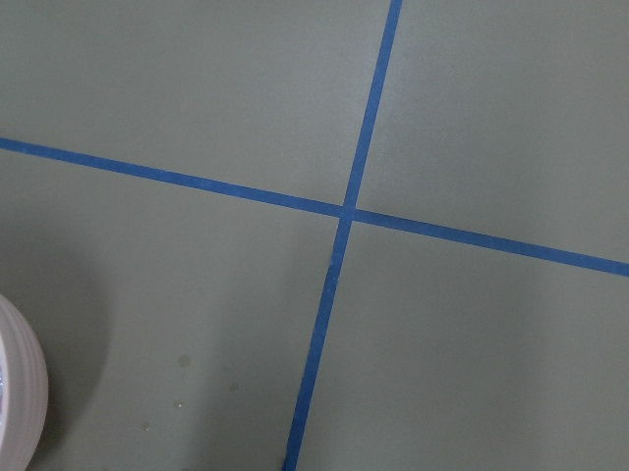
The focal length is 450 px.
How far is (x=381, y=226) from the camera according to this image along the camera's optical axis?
1.186 feet

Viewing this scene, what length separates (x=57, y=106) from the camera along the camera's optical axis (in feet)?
1.34

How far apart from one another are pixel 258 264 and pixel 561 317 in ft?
0.76

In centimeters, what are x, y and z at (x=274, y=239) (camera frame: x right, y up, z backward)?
(-3.3, -0.5, -36.5)

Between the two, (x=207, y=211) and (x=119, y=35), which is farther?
(x=119, y=35)

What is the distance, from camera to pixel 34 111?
0.41 metres

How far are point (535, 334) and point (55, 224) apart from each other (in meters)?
0.39

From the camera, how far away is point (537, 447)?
316 millimetres

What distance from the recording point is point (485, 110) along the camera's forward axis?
1.248 ft

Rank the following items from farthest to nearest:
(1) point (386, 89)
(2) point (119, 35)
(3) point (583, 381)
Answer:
(2) point (119, 35) > (1) point (386, 89) > (3) point (583, 381)

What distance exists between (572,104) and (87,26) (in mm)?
441

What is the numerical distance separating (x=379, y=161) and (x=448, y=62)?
11.0 centimetres

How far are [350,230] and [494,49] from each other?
0.20 m

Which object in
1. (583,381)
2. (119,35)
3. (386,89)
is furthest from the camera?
(119,35)

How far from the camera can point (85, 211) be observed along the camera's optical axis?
1.251ft

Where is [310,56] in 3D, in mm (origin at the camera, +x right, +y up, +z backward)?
(-5, 158, -404)

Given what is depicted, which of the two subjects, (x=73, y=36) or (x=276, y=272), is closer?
(x=276, y=272)

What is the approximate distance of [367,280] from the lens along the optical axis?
35.2 cm

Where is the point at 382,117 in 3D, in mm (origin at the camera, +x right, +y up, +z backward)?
(57, 99, -385)

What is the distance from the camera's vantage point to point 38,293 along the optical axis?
0.37 meters

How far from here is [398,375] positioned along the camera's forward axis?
33.3 cm

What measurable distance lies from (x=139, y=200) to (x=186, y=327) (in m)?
0.12

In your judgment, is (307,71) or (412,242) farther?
(307,71)
